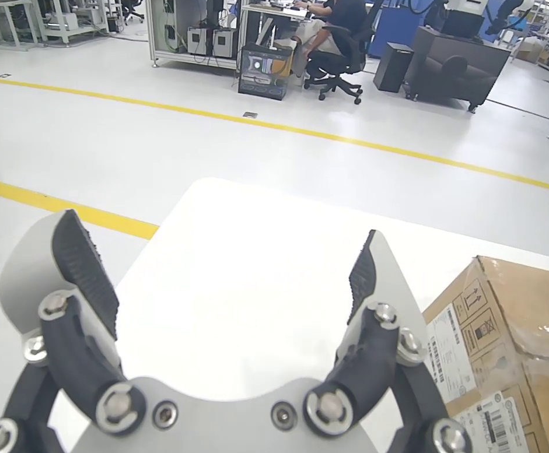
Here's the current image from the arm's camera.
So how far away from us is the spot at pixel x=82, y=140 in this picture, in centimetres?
173.2
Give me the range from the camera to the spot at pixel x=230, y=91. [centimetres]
276.5
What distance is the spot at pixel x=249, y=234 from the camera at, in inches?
21.2
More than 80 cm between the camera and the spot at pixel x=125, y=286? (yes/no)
no
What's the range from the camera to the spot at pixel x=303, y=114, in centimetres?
259.7
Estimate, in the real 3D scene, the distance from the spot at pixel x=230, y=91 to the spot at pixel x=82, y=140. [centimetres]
157.4
